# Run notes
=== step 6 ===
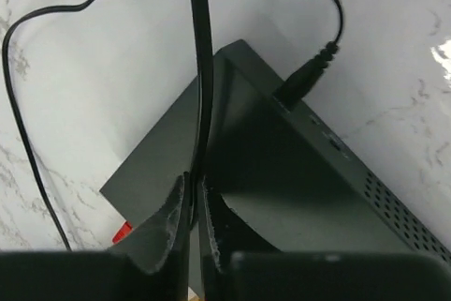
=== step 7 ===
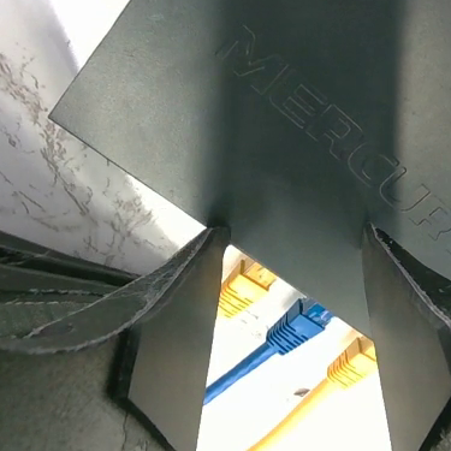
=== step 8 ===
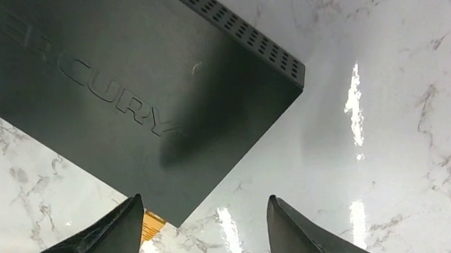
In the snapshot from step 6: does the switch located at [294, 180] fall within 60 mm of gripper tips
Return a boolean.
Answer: True
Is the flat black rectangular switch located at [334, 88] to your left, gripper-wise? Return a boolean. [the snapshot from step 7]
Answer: False
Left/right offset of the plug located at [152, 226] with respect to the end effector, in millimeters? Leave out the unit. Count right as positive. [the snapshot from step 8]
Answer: -30
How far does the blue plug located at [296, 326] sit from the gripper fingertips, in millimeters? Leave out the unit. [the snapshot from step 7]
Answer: 48
